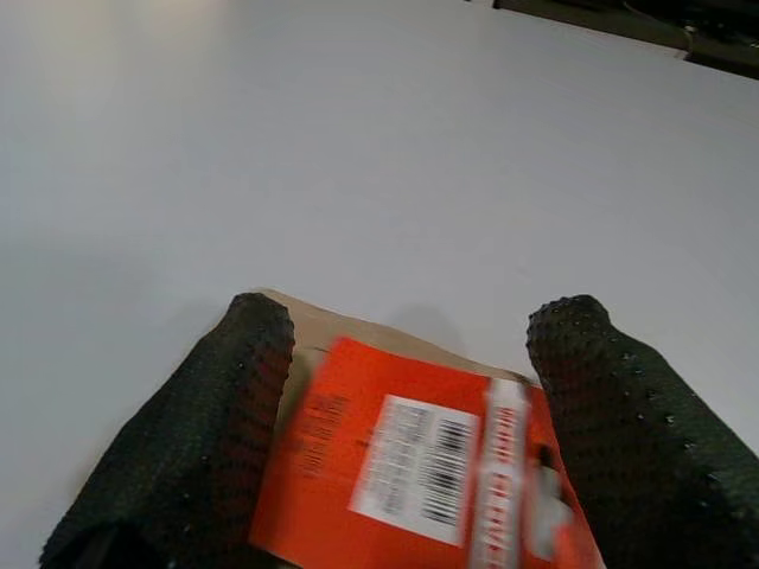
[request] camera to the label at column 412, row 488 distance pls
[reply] 9 centimeters
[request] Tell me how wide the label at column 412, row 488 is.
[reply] 2 centimeters
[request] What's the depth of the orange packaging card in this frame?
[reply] 9 centimeters
